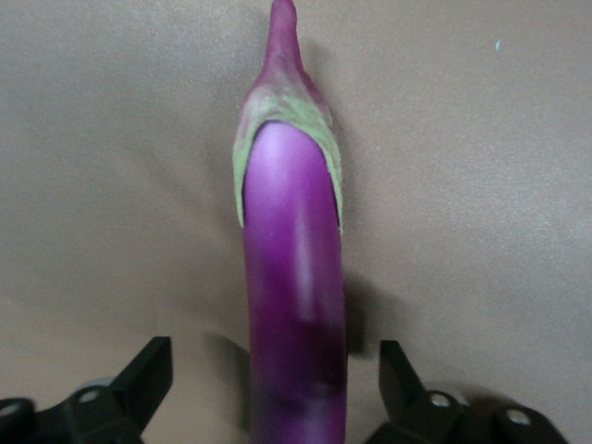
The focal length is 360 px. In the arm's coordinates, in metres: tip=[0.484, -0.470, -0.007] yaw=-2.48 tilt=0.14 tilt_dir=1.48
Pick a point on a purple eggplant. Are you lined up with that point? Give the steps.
Purple eggplant: pixel (291, 306)
Where the gripper would land: (276, 361)
Gap right in the picture ~ 0.013 m
Gap up in the picture ~ 0.042 m
Picture right, in the arm's axes = (cos(yaw), sin(yaw)) = (cos(-2.48), sin(-2.48)) = (-0.789, -0.614)
Picture up, in the arm's axes = (-sin(yaw), cos(yaw)) = (0.614, -0.789)
Move = gap right * picture right + gap up * picture up = 0.013 * (-0.789, -0.614) + 0.042 * (0.614, -0.789) = (0.016, -0.041) m
Target = tip + move = (0.484, -0.470) + (0.016, -0.041) = (0.500, -0.511) m
Distance to move = sqrt(0.016**2 + (-0.041)**2) = 0.044 m
Lined up (within 0.02 m)? 0.044 >= 0.02, so no
